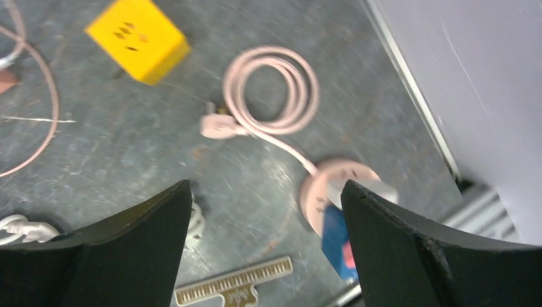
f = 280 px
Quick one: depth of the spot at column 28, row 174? Approx. 29.9 cm
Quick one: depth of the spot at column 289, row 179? Approx. 34.4 cm
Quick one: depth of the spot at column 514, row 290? Approx. 5.0 cm
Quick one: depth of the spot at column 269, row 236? Approx. 35.1 cm
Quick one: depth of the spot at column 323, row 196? Approx. 32.2 cm
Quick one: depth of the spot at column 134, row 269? Approx. 8.6 cm
